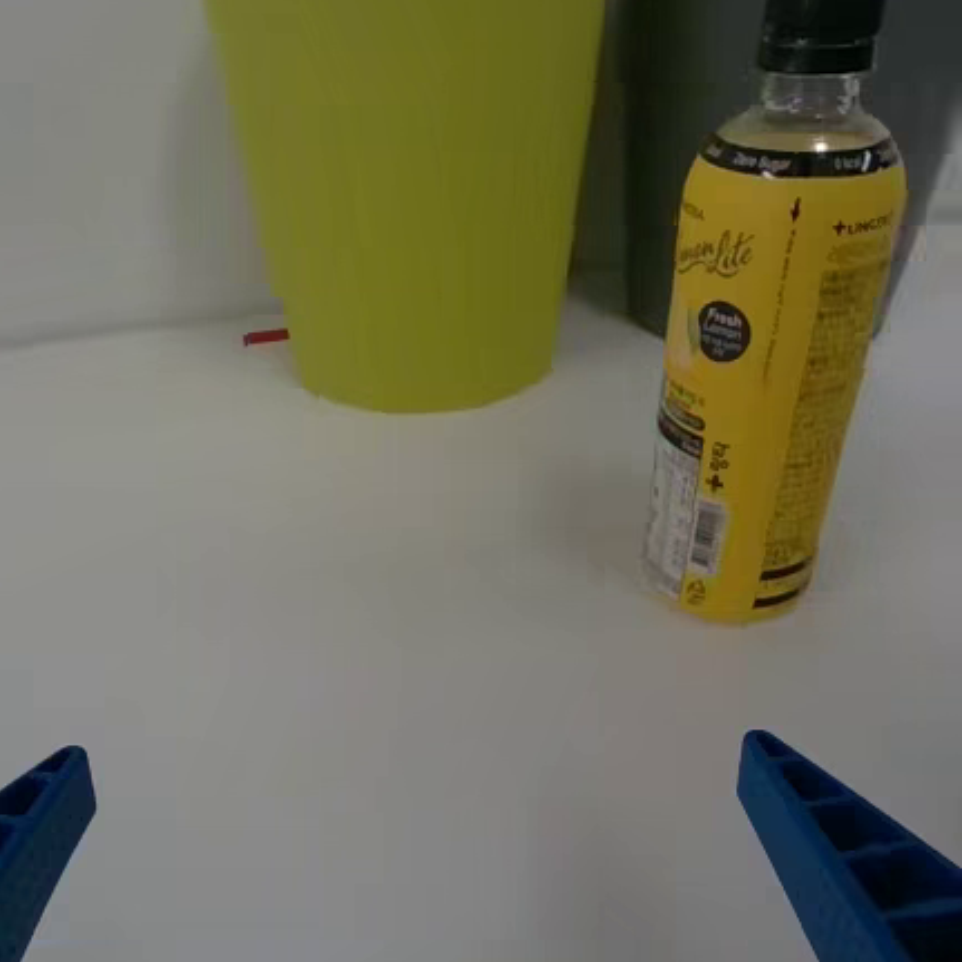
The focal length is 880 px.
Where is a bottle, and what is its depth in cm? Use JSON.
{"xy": [784, 239], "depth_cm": 24.3}
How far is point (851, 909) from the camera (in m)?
0.102
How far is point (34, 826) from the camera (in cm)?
12.2
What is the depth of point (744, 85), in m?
0.419
